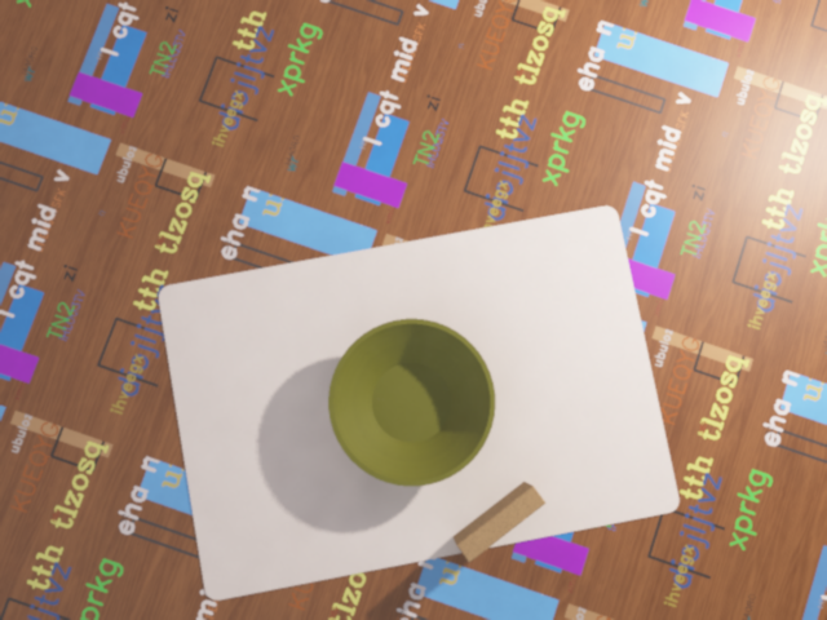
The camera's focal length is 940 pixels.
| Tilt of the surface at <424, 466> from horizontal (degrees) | 49° |
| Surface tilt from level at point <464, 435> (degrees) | 48° |
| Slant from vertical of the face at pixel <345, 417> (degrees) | 41° |
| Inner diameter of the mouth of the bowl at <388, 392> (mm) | 131 mm |
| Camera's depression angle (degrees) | 83° |
